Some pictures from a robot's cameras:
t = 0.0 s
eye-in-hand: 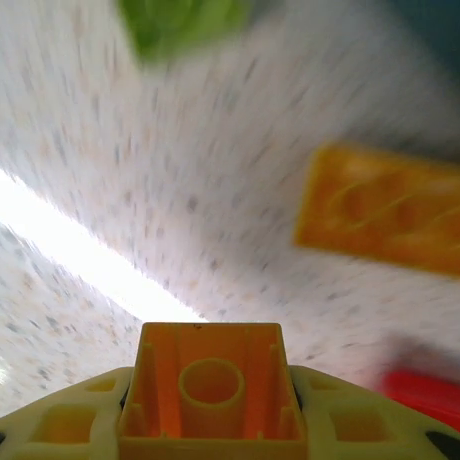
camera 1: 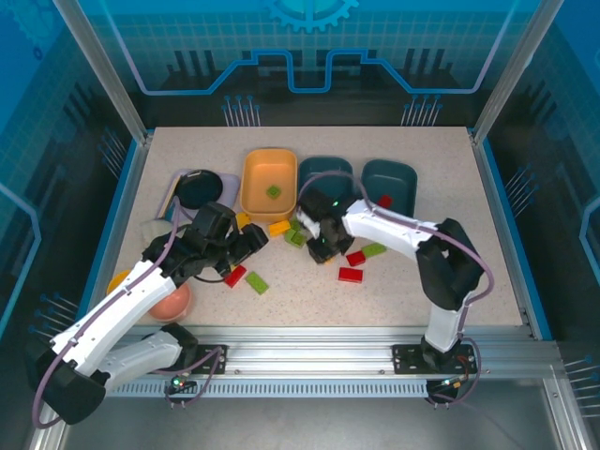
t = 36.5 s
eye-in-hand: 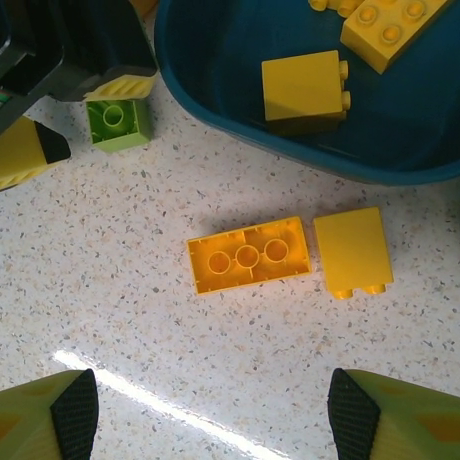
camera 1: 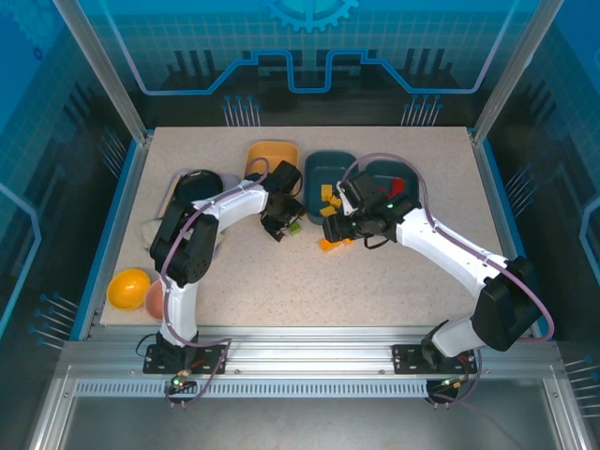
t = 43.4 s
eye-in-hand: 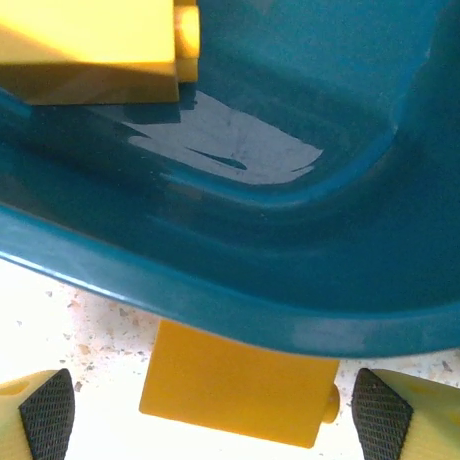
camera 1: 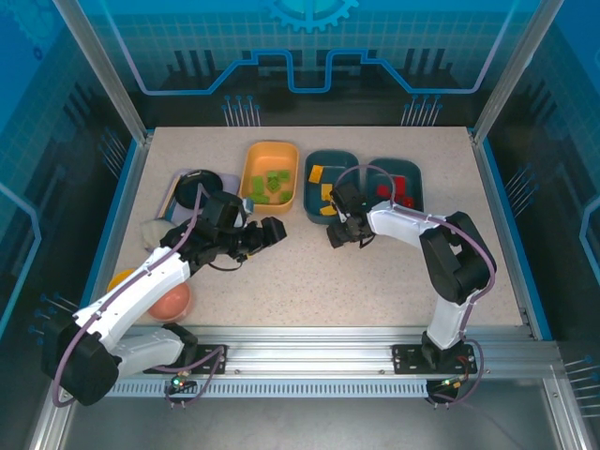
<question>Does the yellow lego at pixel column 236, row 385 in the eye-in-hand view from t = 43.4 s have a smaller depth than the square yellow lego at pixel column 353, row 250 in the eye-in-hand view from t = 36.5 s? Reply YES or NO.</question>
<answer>YES</answer>
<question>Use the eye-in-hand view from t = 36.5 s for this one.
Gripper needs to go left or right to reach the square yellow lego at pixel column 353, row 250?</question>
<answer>right</answer>
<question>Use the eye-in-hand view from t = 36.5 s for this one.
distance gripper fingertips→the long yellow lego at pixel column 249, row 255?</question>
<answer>around 0.127 m</answer>
